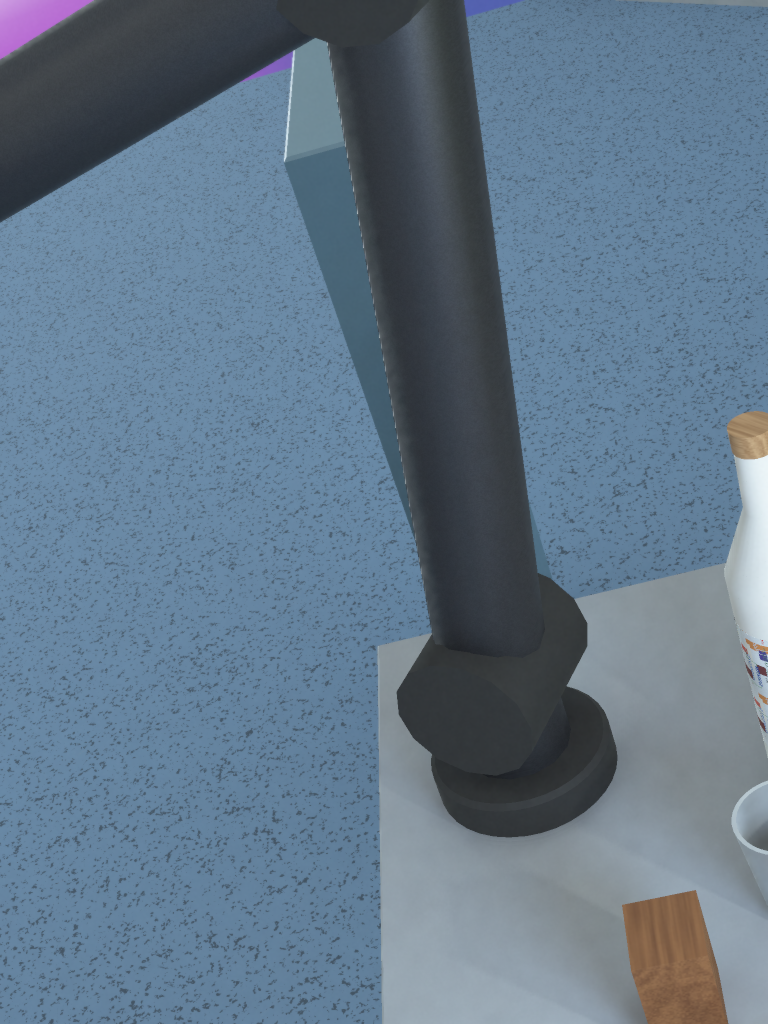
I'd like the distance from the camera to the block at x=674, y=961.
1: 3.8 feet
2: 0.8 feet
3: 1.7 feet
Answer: 1: 3.8 feet
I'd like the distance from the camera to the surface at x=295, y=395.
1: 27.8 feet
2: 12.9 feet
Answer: 2: 12.9 feet
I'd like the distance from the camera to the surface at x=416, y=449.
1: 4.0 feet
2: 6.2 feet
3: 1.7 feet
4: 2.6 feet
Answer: 1: 4.0 feet
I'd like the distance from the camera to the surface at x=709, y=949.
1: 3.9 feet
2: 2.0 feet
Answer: 1: 3.9 feet
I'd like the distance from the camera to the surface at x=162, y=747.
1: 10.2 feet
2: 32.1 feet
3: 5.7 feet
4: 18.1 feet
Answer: 1: 10.2 feet
